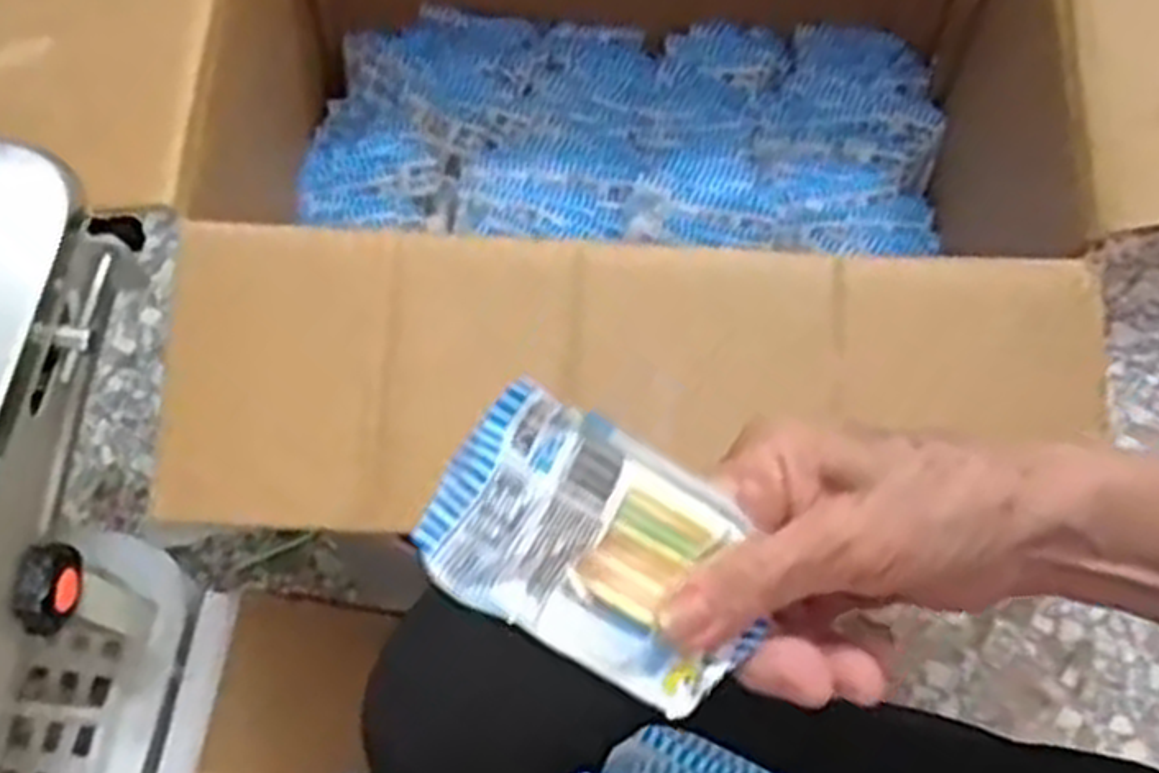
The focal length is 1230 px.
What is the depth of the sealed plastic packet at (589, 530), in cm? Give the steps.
Opposite edges: (448, 462), (764, 637)
Actual size ~ 10.0 cm
Size in pixels = sqrt((764 - 448)**2 + (637 - 462)**2) = 361 px
Depth = focal length * actual size / size in pixels = 1230 * 10.0 / 361 = 34.1 cm
